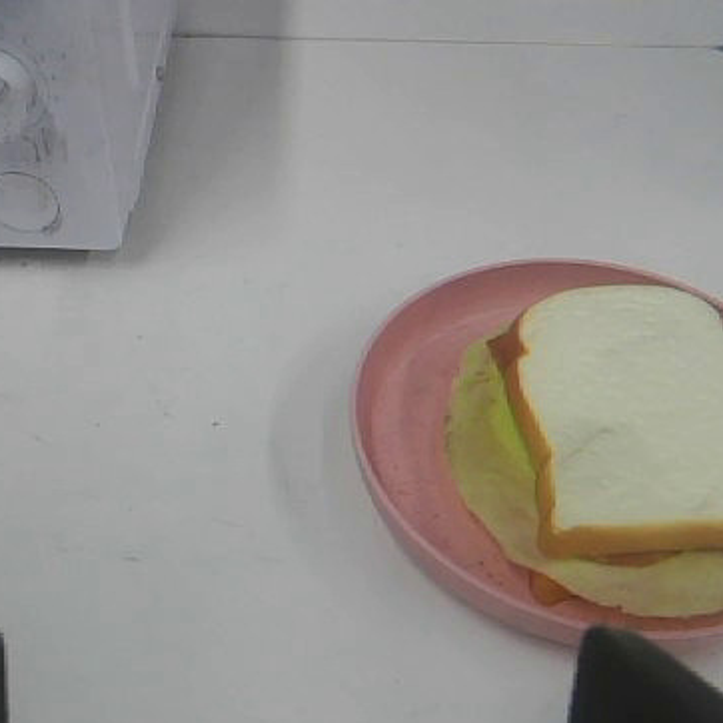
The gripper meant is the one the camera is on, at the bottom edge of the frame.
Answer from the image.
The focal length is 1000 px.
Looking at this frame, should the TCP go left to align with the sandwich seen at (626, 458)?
no
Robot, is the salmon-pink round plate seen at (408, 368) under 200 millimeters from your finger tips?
no
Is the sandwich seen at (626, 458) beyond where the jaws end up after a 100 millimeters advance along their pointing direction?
yes
